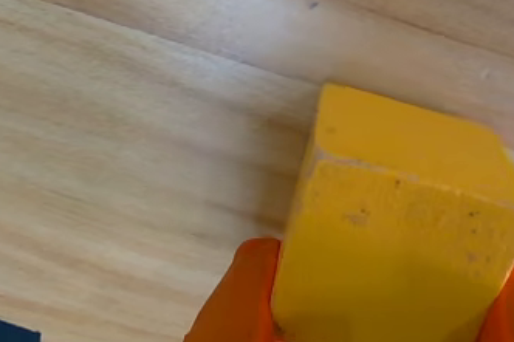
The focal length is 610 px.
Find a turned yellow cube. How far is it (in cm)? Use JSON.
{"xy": [412, 215], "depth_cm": 10.5}
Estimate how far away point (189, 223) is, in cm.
14.6
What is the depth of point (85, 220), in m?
0.15
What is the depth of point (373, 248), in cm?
10.9
